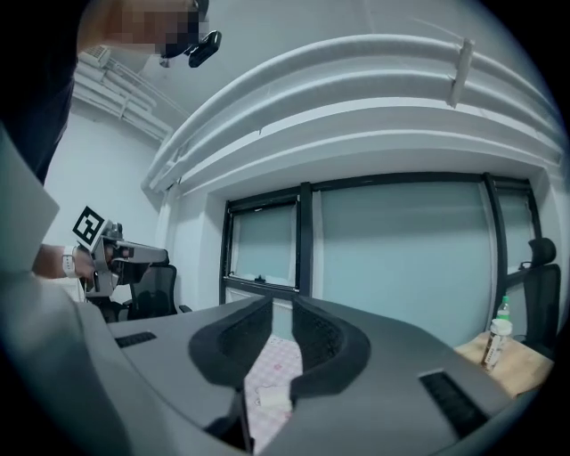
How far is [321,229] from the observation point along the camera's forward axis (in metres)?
1.02

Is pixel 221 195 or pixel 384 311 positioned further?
pixel 221 195

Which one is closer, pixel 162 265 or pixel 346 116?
pixel 346 116

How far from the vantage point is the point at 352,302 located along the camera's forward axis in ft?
2.72

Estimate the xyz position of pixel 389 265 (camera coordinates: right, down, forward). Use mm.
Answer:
(732, 258, 764)

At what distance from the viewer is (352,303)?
829mm

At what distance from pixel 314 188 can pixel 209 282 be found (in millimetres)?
1322

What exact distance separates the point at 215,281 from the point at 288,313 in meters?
0.79

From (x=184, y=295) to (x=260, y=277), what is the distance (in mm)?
896

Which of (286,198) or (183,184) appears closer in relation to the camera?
(286,198)

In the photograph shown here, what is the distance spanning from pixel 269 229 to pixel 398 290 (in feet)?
3.76

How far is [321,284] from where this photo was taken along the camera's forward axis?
37.52 inches

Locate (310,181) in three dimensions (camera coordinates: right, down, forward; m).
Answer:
(0.219, -0.379, 1.034)

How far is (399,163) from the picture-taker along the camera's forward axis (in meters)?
0.67

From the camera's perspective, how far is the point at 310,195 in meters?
1.04

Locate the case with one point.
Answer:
(274, 401)

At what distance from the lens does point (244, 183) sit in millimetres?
1086

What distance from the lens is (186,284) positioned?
3.858 feet
